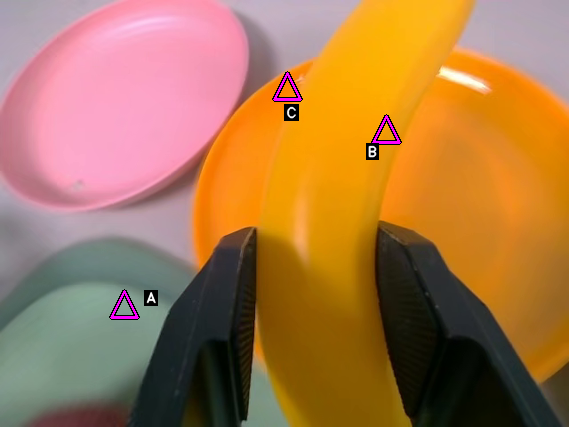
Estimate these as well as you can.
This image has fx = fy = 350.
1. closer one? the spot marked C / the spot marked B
the spot marked B
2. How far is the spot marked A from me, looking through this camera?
0.195 m
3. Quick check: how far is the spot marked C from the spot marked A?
0.160 m
